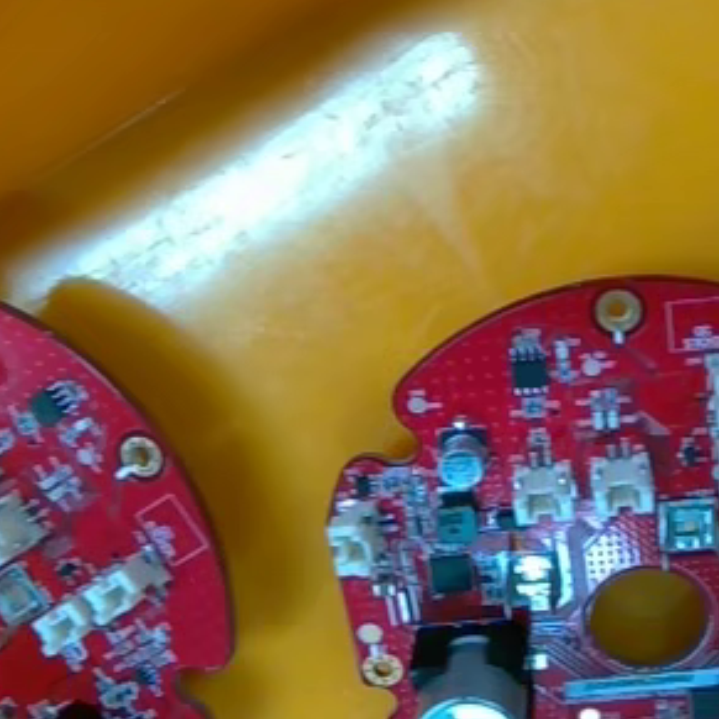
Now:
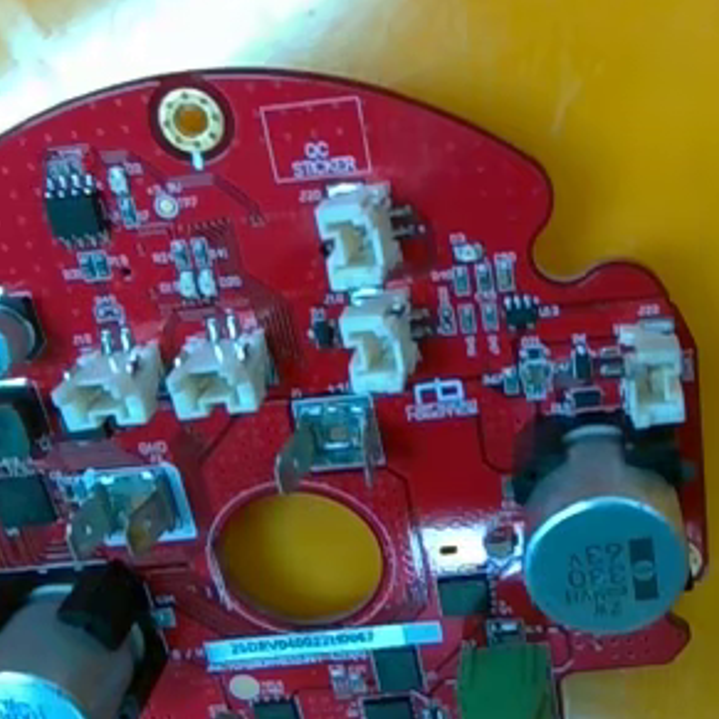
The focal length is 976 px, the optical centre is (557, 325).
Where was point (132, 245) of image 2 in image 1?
[563, 394]
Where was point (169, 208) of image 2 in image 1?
[593, 369]
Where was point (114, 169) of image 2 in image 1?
[560, 342]
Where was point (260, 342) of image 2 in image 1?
[646, 461]
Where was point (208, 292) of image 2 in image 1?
[612, 426]
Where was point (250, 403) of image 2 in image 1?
[648, 506]
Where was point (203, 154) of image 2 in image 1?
[623, 333]
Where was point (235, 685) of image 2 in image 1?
[584, 715]
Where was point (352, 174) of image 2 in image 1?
out of view
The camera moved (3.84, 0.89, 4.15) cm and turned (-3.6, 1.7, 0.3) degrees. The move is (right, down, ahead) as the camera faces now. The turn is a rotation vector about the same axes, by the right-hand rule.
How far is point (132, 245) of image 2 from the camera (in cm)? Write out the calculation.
In image 1: (563, 394)
Lens distortion: small
With the camera's turn undone = (563, 394) rotated by (3.6, -1.7, -0.3) degrees = (534, 333)
Disparity in x = 534 - 132 = 402 px
Pixels from centre = 534 - 557 = -23 px
Depth = (focal length * move right - pixels from centre * move ahead) / disparity = (976 * 3.84 - (-23) * 4.15) / 402 = (3747.84 - (-95.45)) / 402 = 3843.29 / 402 = 9.6 cm
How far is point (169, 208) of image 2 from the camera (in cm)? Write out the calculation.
In image 1: (593, 369)
Lens distortion: small
With the camera's turn undone = (593, 369) rotated by (3.6, -1.7, -0.3) degrees = (564, 308)
Disparity in x = 564 - 169 = 395 px
Pixels from centre = 564 - 557 = 7 px
Depth = (focal length * move right - pixels from centre * move ahead) / disparity = (976 * 3.84 - 7 * 4.15) / 395 = (3747.84 - 29.05) / 395 = 3718.79 / 395 = 9.4 cm
